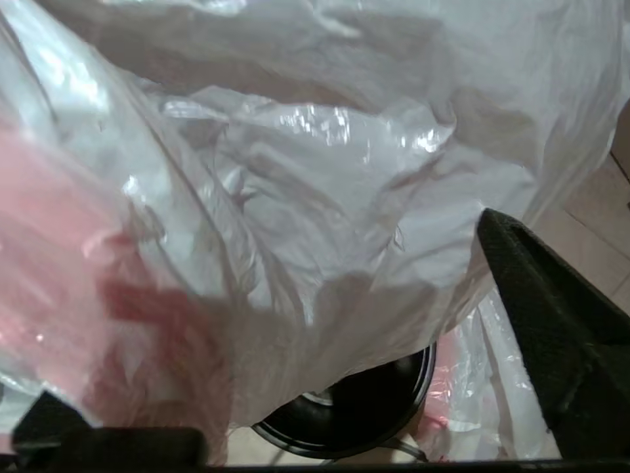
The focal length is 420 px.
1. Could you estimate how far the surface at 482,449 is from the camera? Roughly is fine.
about 52 cm
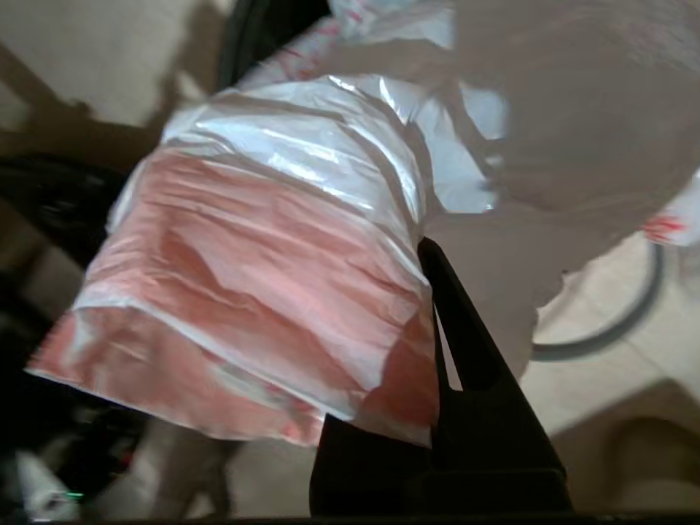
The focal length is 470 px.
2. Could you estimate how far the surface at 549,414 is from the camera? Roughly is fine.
about 64 cm
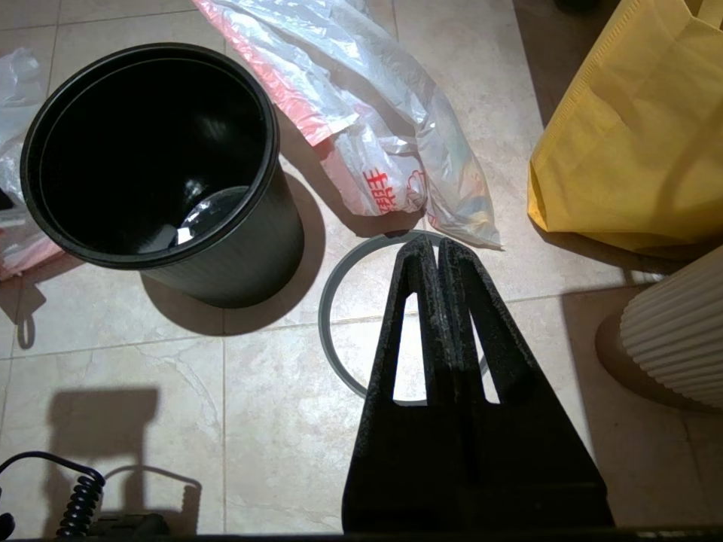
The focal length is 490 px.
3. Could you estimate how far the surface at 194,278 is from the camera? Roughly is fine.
about 53 cm
